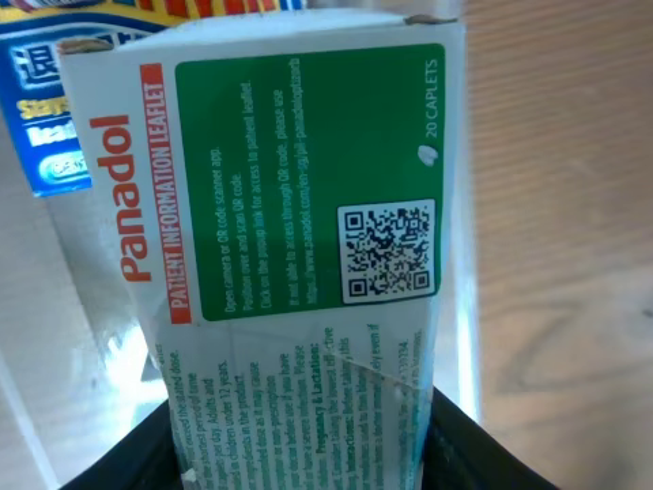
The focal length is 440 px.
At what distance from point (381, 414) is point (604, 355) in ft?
0.862

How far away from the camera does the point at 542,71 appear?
21.4 cm

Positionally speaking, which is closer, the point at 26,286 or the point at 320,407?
the point at 320,407

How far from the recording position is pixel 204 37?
0.053 m

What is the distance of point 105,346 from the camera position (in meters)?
0.188

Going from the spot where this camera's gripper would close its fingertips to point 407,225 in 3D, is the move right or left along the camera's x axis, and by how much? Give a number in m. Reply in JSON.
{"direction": "right", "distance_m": 0.018}

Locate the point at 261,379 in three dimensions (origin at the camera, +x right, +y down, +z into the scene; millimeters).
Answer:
(-10, 20, 65)

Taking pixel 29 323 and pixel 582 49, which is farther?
pixel 582 49

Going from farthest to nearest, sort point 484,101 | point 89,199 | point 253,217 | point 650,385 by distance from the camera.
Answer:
1. point 650,385
2. point 484,101
3. point 89,199
4. point 253,217

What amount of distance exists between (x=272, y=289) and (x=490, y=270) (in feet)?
0.645

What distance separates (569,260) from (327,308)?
0.227 meters

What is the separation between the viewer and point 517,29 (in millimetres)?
205

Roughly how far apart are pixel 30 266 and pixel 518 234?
8.99 inches

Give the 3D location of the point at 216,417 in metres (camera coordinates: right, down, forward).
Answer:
(-0.017, 0.026, 0.067)

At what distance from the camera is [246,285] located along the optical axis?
6.1cm

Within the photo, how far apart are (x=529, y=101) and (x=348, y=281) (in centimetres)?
19.4

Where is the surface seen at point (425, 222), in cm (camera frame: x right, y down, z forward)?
(1.3, -0.3, 6.2)

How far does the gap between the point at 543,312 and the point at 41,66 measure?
0.258 metres

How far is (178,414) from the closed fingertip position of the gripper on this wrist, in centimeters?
3.3

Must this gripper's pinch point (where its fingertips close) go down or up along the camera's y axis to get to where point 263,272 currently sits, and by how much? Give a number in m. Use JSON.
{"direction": "up", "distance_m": 0.030}

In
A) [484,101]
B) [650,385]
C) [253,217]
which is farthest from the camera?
[650,385]

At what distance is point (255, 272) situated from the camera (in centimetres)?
6.1

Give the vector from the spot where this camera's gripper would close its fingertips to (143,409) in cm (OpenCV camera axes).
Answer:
(-7.9, 4.3, 10.6)

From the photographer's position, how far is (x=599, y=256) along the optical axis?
0.829 feet

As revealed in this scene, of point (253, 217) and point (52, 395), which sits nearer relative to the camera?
point (253, 217)

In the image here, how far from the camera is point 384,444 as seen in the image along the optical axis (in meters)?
0.071

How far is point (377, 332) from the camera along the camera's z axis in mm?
65
